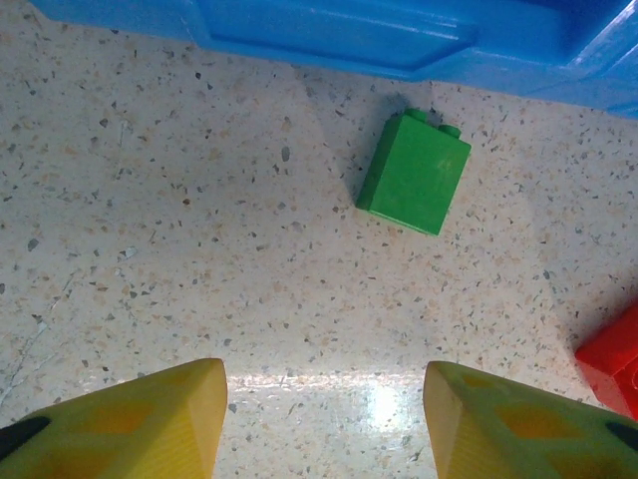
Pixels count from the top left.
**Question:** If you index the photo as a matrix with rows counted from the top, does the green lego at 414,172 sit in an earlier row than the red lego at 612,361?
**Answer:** yes

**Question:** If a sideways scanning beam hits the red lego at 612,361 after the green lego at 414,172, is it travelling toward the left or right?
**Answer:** right

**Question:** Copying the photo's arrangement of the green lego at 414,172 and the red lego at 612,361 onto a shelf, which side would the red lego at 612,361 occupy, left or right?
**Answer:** right

